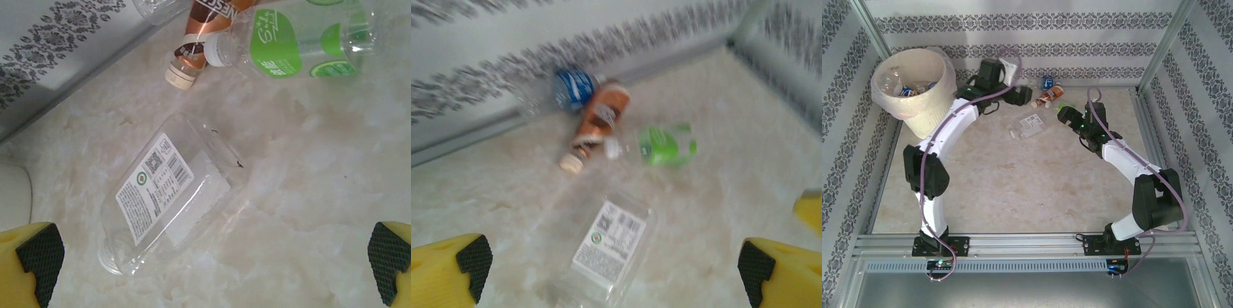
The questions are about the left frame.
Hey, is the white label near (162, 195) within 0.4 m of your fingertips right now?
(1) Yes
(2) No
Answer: 1
